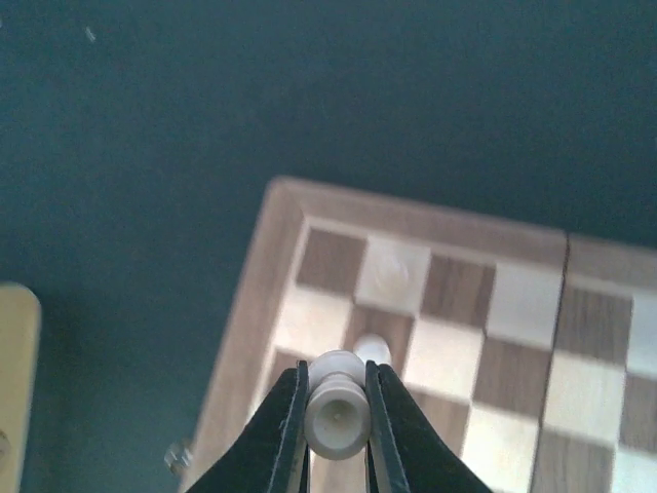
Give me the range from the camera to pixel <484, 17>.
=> 23.7 cm.
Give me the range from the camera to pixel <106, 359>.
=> 22.6 cm.
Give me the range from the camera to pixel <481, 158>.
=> 21.8 cm.
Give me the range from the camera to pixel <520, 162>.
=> 21.4 cm.
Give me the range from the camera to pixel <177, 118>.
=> 25.5 cm.
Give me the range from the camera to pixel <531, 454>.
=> 16.2 cm.
